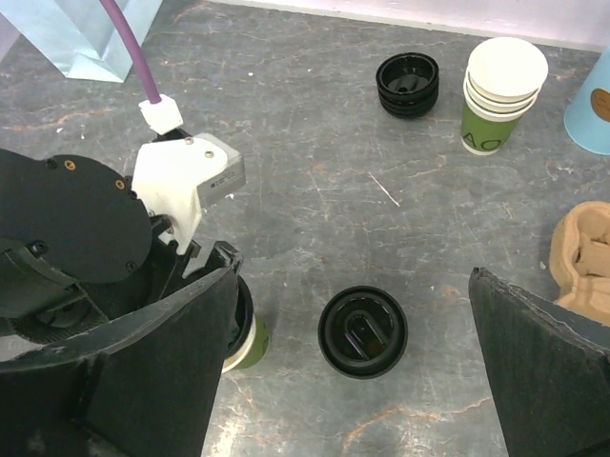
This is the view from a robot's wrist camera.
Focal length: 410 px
In image terms, the vertical direction the lid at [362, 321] must move to reach the brown pulp cup carrier is up.
In image terms, the vertical direction the lid must move to reach the green cup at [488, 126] is up.
The lid, when compared with the brown pulp cup carrier in the photo, sits on the left.
Which way the green cup moves to reach the brown pulp cup carrier, left or right in the image: right.
